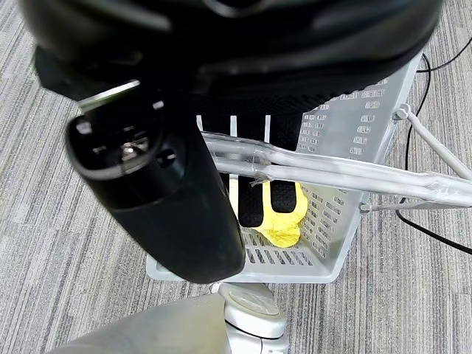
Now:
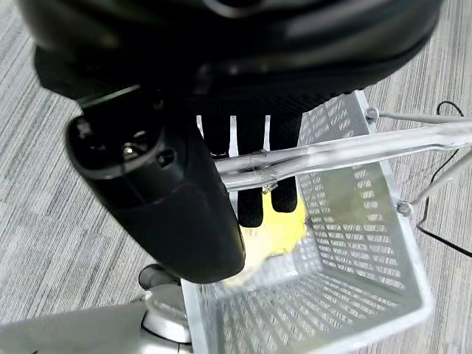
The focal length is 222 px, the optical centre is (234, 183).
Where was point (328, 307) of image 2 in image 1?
hidden
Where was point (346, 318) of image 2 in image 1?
hidden
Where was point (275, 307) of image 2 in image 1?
hidden
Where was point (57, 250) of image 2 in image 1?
[35, 251]
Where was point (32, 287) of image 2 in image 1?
[16, 287]
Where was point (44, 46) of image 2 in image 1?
on the gripper
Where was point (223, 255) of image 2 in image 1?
on the gripper
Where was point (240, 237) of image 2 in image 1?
on the gripper
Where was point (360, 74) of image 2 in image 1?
on the gripper
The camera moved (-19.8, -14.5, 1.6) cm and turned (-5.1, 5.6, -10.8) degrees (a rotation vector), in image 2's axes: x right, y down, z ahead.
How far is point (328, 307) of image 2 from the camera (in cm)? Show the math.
In image 1: hidden, so can't triangulate
Depth by eye ≈ 30.9 cm
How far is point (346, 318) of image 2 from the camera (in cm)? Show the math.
In image 1: hidden, so can't triangulate
Depth by eye ≈ 27.9 cm
